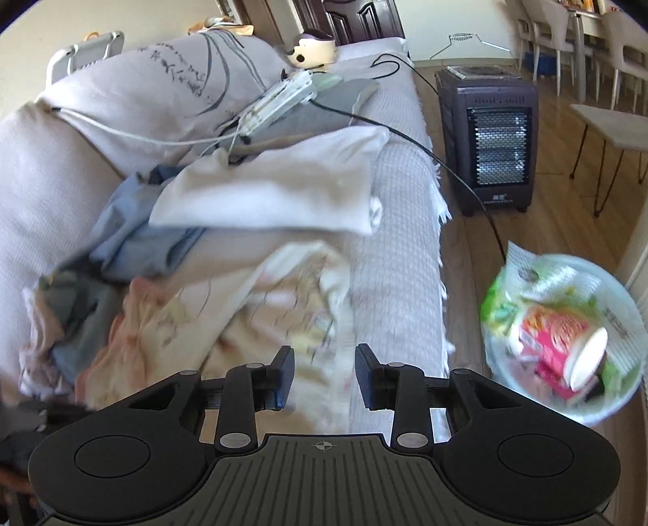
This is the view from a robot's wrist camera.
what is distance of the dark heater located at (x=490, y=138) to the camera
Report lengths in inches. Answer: 25.4 in
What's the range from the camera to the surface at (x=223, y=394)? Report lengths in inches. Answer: 2.9 in
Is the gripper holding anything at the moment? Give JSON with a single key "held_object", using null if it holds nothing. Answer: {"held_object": null}
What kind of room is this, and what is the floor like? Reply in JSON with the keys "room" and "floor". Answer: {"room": "living room", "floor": "wood-look"}
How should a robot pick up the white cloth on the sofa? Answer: Pinch a fold gently and lift slowly.
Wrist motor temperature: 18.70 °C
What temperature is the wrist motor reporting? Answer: The wrist motor is reporting 18.70 °C.
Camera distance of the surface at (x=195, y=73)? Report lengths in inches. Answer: 32.8 in
